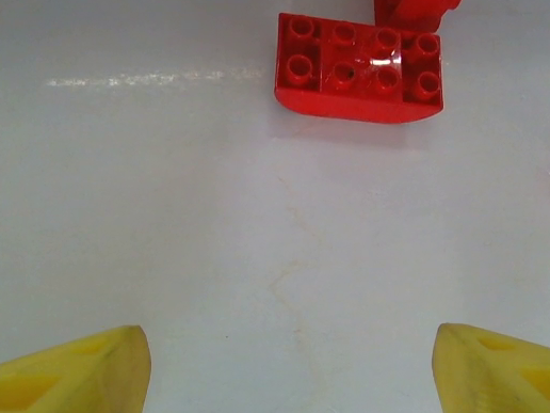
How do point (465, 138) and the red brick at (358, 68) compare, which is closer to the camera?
the red brick at (358, 68)

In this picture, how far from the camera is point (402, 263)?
6.3 in

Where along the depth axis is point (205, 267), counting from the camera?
5.9 in

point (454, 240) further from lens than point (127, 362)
yes

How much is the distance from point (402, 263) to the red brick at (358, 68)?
2.9 in

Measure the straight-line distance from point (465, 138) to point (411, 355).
3.5 in

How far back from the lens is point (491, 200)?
6.6 in

